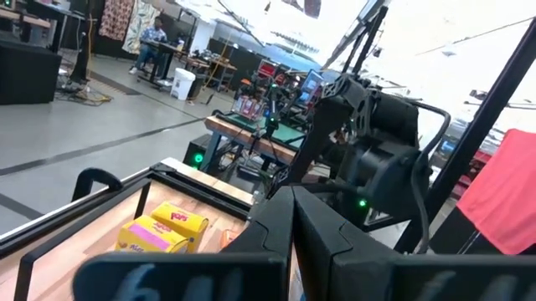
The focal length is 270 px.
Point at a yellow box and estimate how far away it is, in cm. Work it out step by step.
Location: (188, 224)
Opposite edges: (163, 202), (201, 239)
Size in pixels = √((201 - 163)² + (239 - 202)²) = 53 px
True size ≈ 7.8 cm
Depth = focal length · true size / size in pixels = 270 · 7.8 / 53 = 39.7 cm
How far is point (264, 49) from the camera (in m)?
5.293
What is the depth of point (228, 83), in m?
5.658
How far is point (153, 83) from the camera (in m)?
5.796
